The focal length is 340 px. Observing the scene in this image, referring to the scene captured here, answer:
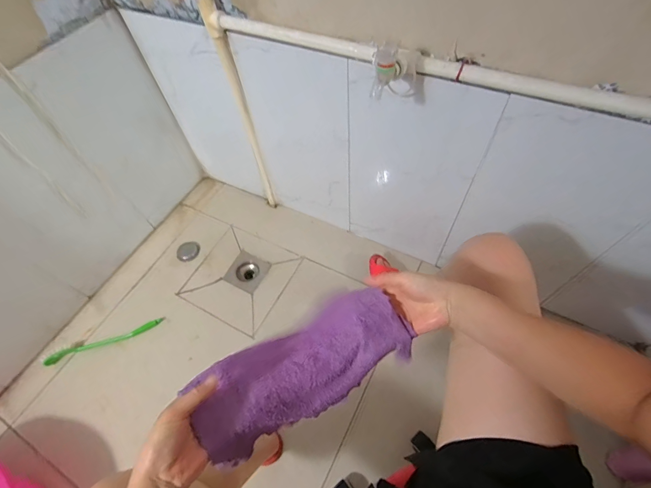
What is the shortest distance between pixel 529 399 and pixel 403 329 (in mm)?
231

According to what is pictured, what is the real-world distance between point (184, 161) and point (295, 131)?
0.587 m

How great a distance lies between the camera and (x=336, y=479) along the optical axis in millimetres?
799

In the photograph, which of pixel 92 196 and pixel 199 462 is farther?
pixel 92 196

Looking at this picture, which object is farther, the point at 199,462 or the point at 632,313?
the point at 632,313

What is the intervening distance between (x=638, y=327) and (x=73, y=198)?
1.554m

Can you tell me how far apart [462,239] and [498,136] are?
351 mm

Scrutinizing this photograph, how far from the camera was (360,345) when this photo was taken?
47.3 cm

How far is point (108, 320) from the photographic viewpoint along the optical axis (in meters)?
1.092

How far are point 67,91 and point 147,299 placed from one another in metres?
0.634

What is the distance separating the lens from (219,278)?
1.148 m

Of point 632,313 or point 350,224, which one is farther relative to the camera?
point 350,224

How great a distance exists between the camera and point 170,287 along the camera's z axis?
3.718 ft

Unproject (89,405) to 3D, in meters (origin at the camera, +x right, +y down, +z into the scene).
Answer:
(-0.665, 0.456, 0.943)

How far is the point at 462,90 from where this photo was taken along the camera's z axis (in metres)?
0.604

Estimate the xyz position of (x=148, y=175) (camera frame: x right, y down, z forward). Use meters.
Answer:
(-0.618, -0.239, 1.171)

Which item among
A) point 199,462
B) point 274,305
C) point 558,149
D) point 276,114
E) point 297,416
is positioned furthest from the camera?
point 274,305

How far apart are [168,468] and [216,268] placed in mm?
863

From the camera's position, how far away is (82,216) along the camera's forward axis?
0.980 m

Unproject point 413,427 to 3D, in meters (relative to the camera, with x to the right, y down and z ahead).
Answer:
(0.238, 0.495, 0.901)

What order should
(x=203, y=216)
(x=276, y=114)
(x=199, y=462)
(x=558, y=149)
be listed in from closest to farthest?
1. (x=199, y=462)
2. (x=558, y=149)
3. (x=276, y=114)
4. (x=203, y=216)

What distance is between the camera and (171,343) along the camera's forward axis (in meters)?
1.014

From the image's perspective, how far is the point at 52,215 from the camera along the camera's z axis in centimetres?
90.9
